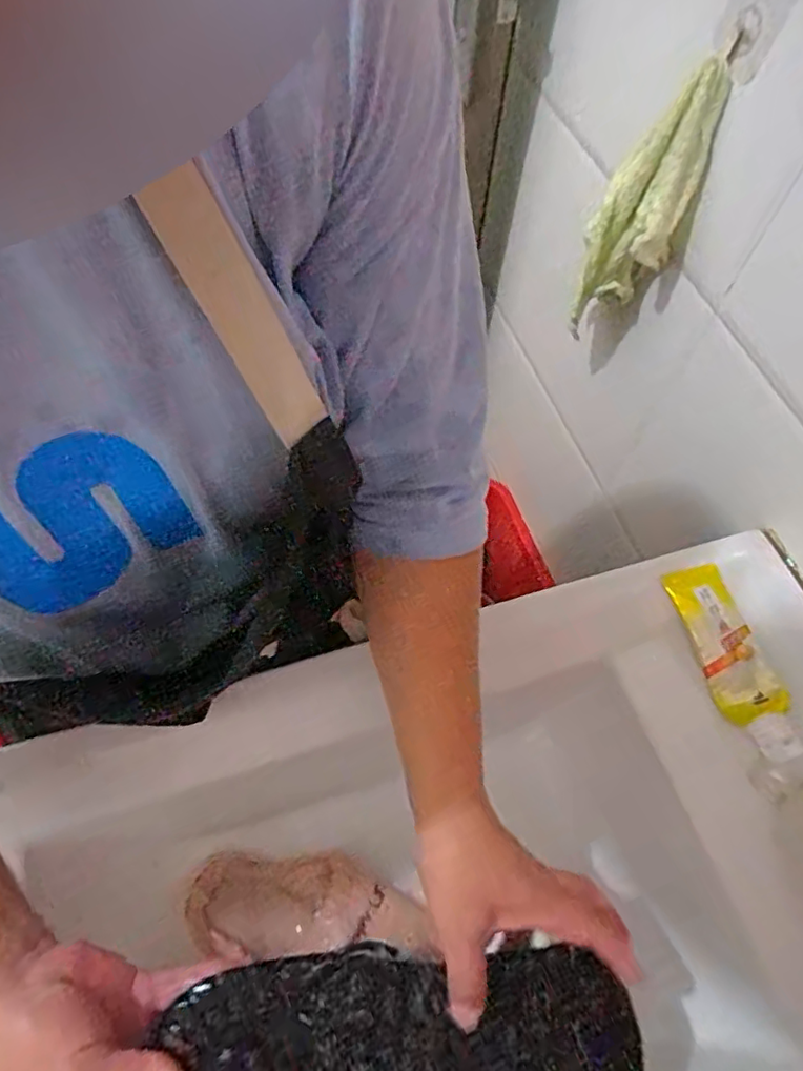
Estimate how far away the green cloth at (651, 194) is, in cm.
54.1
